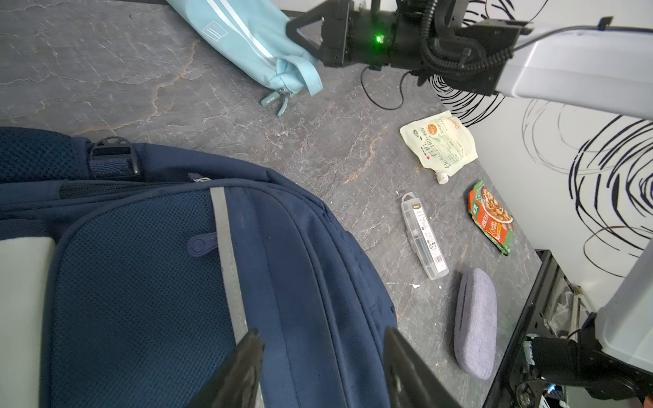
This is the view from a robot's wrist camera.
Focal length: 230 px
| the light blue pouch at 247,46 sideways correction (centimetres; count right as positive) | -10.6 |
| fingertip approach offset of the student bag at 148,283 (centimetres) | 5.1 |
| the light blue pouch at 247,46 forward distance from tips along the approach axis (centimetres) | 33.2 |
